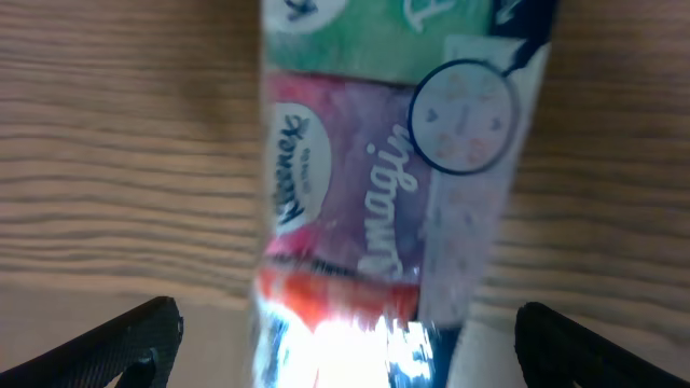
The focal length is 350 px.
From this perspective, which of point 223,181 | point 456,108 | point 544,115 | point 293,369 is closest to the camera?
point 456,108

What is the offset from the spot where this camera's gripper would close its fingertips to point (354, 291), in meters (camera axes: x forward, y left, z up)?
(0.001, -0.003, 0.007)

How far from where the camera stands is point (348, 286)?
0.316ft

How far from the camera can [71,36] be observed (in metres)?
0.15

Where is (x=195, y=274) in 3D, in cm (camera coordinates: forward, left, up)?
(17.1, 7.4, -3.9)

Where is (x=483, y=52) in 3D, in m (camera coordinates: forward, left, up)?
(0.080, -0.031, 0.033)

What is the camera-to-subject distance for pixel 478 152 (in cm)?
8.6

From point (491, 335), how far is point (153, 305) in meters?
0.14

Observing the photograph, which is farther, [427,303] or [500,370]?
[500,370]

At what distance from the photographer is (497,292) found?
0.16 metres

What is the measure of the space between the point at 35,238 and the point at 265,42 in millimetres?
174

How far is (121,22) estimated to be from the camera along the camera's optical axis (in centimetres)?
14.6

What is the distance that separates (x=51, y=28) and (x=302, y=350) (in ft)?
0.56

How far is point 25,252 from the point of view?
0.18 metres

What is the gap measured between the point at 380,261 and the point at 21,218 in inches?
7.52

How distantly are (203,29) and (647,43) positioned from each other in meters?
0.17

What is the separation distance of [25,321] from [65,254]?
0.05 metres

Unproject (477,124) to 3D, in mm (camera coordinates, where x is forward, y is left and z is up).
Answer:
(85, -31, 17)

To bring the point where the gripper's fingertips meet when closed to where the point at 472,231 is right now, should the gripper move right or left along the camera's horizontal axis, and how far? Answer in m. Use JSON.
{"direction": "right", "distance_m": 0.033}

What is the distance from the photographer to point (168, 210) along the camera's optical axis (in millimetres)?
164

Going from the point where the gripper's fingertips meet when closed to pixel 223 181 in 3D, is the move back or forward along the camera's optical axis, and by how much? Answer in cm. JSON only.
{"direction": "forward", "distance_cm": 6.3}

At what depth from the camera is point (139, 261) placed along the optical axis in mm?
173

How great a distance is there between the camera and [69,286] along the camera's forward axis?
7.11 inches

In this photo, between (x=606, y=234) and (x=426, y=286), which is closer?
(x=426, y=286)

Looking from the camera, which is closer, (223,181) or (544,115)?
(544,115)

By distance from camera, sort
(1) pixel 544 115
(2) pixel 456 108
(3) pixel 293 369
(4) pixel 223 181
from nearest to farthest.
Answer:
(2) pixel 456 108 → (3) pixel 293 369 → (1) pixel 544 115 → (4) pixel 223 181

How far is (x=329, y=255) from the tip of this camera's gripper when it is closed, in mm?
18
